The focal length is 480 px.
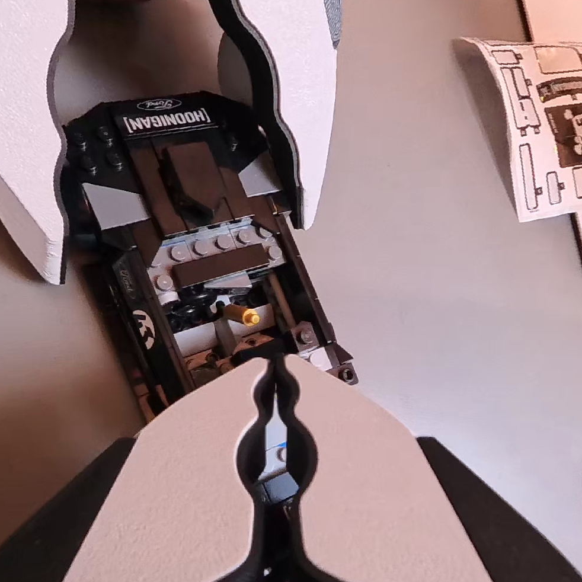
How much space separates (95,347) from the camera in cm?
16.1

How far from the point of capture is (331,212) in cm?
21.9

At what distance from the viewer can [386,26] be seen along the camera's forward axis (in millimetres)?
272

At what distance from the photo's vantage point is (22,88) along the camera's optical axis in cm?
13.2

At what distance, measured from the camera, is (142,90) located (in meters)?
0.204

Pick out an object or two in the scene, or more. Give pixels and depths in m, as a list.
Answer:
- curled sticker sheet [559, 125]: 0.278 m

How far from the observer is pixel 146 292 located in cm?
14.6

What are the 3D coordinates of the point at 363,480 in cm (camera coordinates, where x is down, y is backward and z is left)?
(3.5, -8.0, -1.3)

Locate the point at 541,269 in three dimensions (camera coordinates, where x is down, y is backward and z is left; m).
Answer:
(-0.006, -0.258, -0.129)

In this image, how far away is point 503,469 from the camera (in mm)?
206

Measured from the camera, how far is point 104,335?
163 mm
